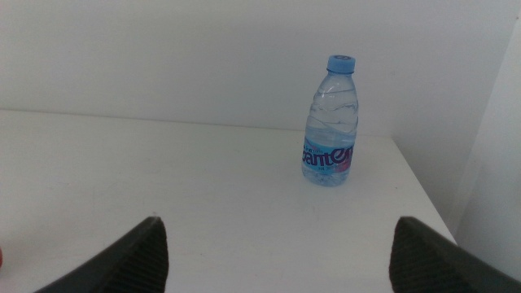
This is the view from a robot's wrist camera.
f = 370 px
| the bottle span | 16.5 cm |
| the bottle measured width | 6.1 cm |
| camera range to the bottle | 44.7 cm |
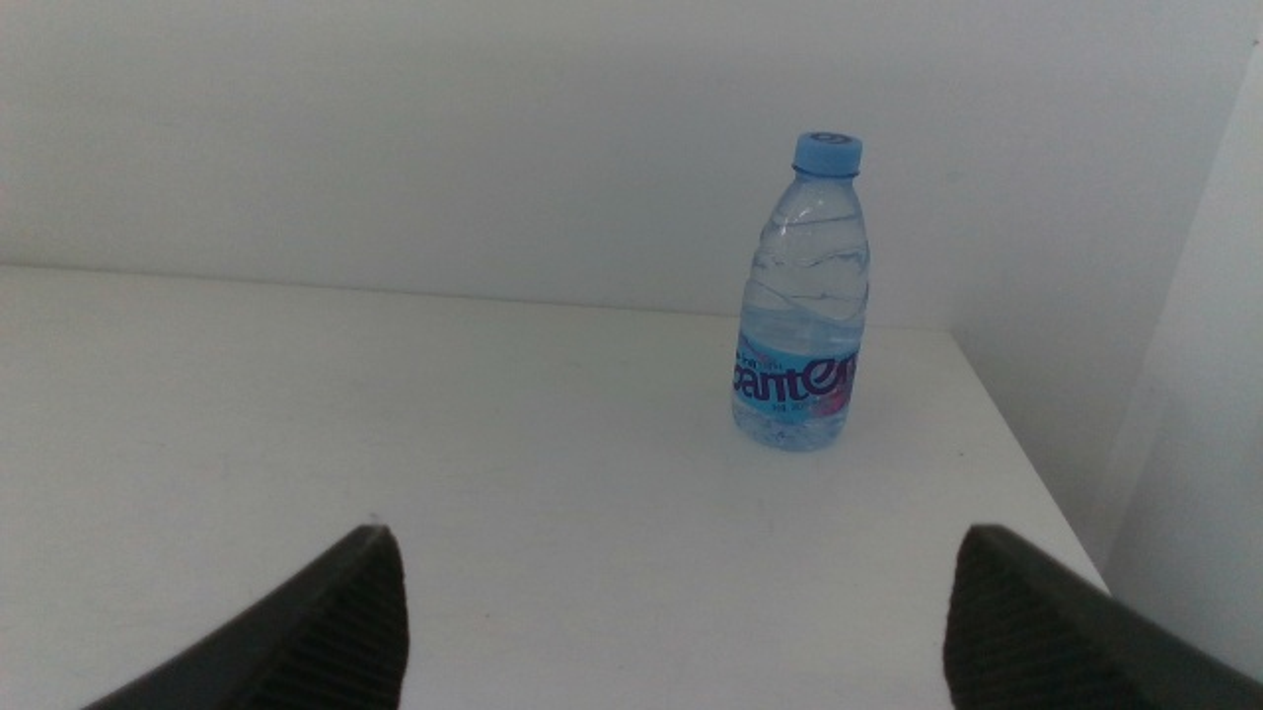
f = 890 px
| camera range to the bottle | 44.8 cm |
